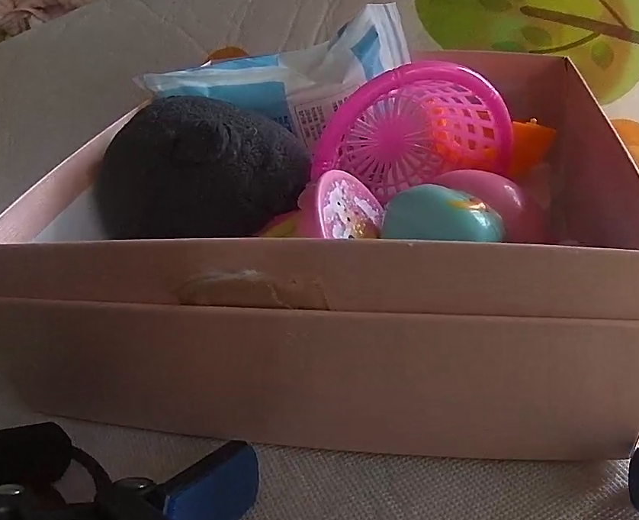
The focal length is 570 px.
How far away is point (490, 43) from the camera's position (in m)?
0.346

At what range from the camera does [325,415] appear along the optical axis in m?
0.149

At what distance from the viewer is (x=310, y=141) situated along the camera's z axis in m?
0.237

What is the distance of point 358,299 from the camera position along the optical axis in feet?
0.416

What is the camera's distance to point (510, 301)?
11.7 cm

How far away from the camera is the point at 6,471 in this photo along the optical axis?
0.142 m

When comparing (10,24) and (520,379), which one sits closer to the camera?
(520,379)

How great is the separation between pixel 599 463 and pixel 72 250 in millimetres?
155

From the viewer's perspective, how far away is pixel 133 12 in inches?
16.53

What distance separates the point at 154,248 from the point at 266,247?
0.097ft

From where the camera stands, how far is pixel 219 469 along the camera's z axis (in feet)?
0.382

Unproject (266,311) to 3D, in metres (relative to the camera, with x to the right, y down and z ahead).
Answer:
(-0.013, 0.012, 0.134)

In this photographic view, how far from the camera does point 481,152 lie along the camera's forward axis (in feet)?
0.698

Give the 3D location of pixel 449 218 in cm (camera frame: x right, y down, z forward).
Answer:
(3.8, -1.2, 16.4)

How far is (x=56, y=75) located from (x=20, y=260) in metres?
0.349

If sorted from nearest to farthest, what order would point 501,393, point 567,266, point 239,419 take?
point 567,266 → point 501,393 → point 239,419

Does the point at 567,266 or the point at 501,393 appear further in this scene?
the point at 501,393

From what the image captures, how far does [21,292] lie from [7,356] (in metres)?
0.033

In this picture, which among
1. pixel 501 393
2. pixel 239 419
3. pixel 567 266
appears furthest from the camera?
pixel 239 419

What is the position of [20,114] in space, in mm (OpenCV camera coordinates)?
(-262, -127, 431)

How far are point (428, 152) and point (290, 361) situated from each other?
110mm

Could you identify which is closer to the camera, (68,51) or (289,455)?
(289,455)

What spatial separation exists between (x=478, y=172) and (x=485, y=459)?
0.099 m
